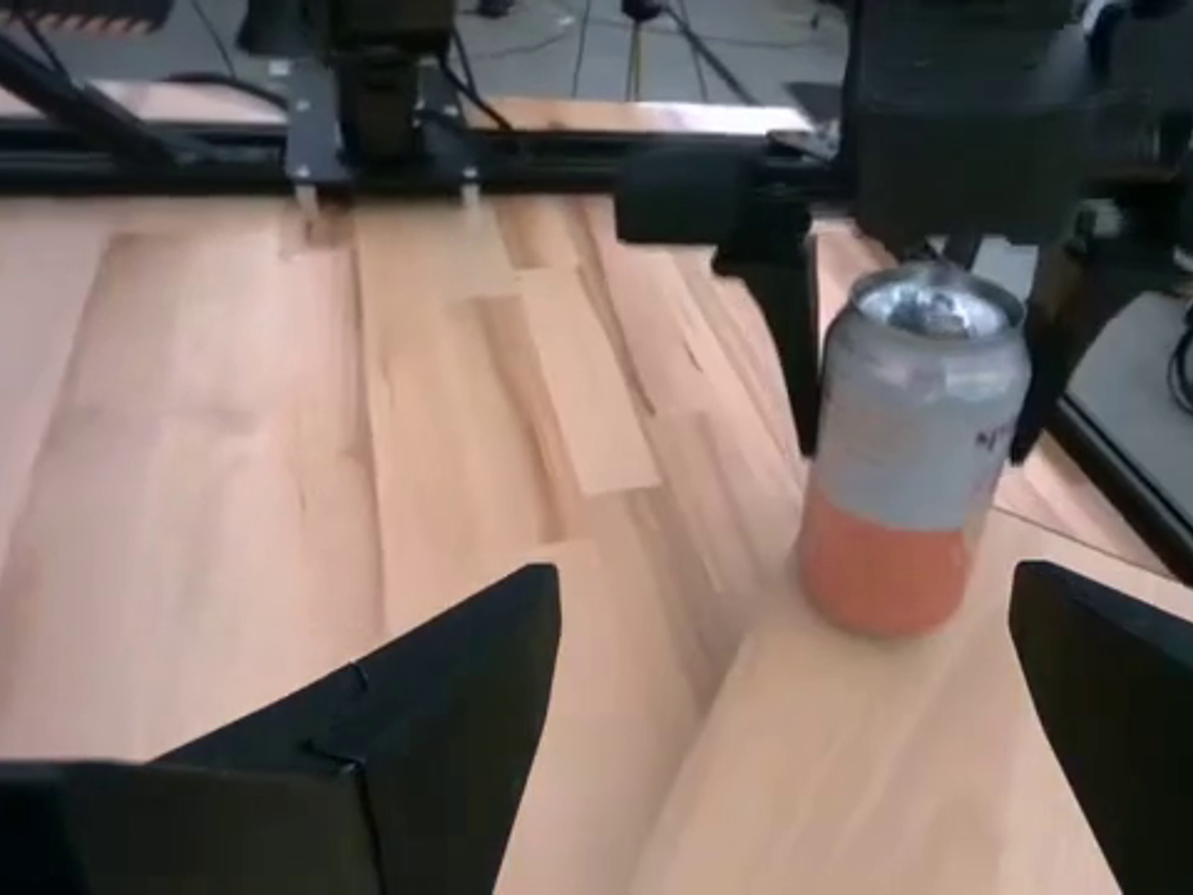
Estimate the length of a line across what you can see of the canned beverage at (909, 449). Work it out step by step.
Actual size ~ 6.1 cm
Opposite edges: (820, 423), (999, 476)
Apparent size = sqrt((999 - 820)**2 + (476 - 423)**2) = 187 px
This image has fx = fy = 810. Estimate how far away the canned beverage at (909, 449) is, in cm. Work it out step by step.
Distance from the camera = focal length * actual size / apparent size = 810 * 6.1 / 187 = 26.4 cm
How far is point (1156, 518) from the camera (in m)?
0.44
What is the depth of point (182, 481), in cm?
36.3
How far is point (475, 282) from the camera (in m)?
0.52
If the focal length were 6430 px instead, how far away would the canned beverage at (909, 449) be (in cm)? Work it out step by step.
Distance from the camera = focal length * actual size / apparent size = 6430 * 6.1 / 187 = 209.7 cm
